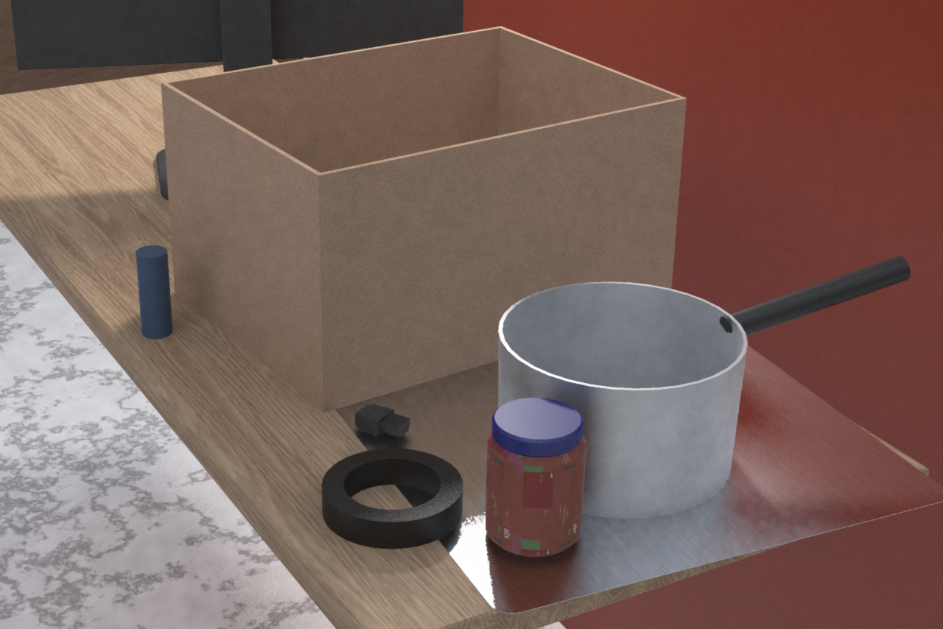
Tell me the distance between the camera and the jar at 535,476.
That's 1.16 meters.
depth of the plug at 381,420
About 1.35 meters.
Find out if the pot at 651,348 is farther than 1.8 meters from the camera
Write 1 for yes and 0 for no.
0
What's the z-distance of the cylinder at 154,292 from the camera?
Estimated at 1.50 meters.
Of the spot at pixel 931,40 and the spot at pixel 6,68, which sits deeper in the scene?
The spot at pixel 6,68 is farther.
distance from camera to the spot at pixel 366,114?
The depth is 1.67 meters.
